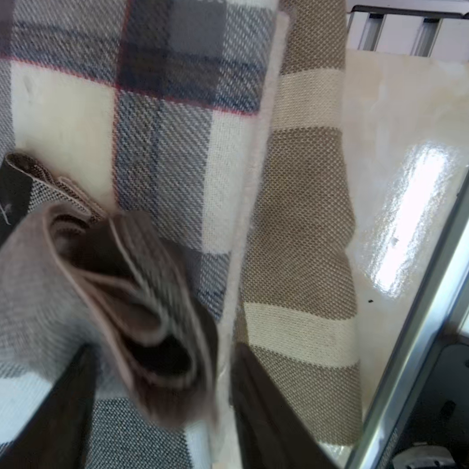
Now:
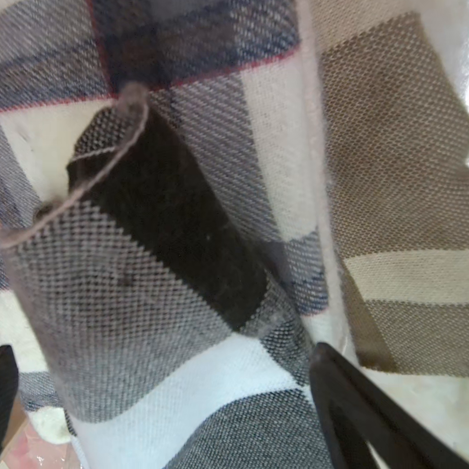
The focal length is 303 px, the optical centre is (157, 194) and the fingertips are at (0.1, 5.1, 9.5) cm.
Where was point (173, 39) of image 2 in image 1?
[176, 67]
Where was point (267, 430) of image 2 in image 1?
[134, 419]
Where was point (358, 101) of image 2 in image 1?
[288, 177]
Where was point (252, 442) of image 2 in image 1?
[116, 430]
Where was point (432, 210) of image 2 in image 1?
[314, 278]
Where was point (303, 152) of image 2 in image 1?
[237, 188]
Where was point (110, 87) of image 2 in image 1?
[117, 80]
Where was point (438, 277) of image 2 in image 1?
[306, 337]
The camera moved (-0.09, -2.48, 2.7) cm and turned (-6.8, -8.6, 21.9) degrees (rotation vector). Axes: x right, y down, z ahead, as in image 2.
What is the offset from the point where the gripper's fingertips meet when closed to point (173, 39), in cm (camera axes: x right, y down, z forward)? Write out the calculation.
Match in image 1: (176, 67)
Lens distortion: small
With the camera's turn undone = (176, 67) rotated by (6.8, 8.6, -21.9) degrees = (164, 15)
Shift in y = 15 - 39 = -24 px
Pixels from centre = 15 - 194 = -179 px
Depth = (focal length · move down - pixels from centre · move ahead) / shift = (303 · (-2.48) - (-179) · 2.7) / (-24) = (-751.44 - (-483.3)) / (-24) = -268.14 / (-24) = 11.2 cm
Right of the camera ≈ 0.6 cm
Down from the camera ≈ -5.3 cm
Offset = (right, down, depth) - fingertips = (0.6, -5.3, 11.2) - (0.1, 5.1, 9.5) = (0.5, -10.4, 1.7) cm
Would the fingertips close on that exact spot? no
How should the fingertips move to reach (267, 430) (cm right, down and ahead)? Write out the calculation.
Match in image 1: (134, 419)
Lens distortion: small
With the camera's turn undone = (134, 419) rotated by (6.8, 8.6, -21.9) degrees = (253, 357)
Shift in y = 357 - 430 = -73 px
Pixels from centre = 357 - 194 = 163 px
Depth = (focal length · move down - pixels from centre · move ahead) / shift = (303 · (-2.48) - 163 · 2.7) / (-73) = (-751.44 - 440.1) / (-73) = -1191.54 / (-73) = 16.3 cm
Right of the camera ≈ 6.0 cm
Down from the camera ≈ 11.9 cm
Offset = (right, down, depth) - fingertips = (6.0, 11.9, 16.3) - (0.1, 5.1, 9.5) = (5.9, 6.8, 6.8) cm
Would the fingertips close on that exact spot? no
